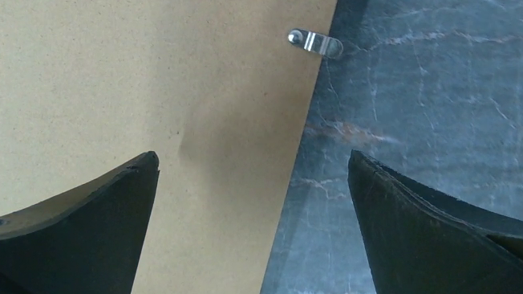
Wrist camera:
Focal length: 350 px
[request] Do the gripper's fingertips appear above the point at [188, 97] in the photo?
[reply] No.
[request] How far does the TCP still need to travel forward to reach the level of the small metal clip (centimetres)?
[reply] Ignoring sideways offset, the small metal clip is ahead of the fingertips along the approach axis by 3.0 centimetres.
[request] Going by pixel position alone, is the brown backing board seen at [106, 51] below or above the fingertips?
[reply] The brown backing board seen at [106, 51] appears above the fingertips in the frame.
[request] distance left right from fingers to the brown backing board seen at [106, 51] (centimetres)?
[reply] The side offset from the fingertips to the brown backing board seen at [106, 51] works out to 6.7 centimetres left.
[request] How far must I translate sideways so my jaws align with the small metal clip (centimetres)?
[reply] Relative to the jaws, the side-to-side position of the small metal clip is 2.6 centimetres right.
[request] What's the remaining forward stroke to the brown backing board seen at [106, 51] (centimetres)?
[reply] Along the tool axis, the brown backing board seen at [106, 51] sits beyond the tool tip by 4.3 centimetres.
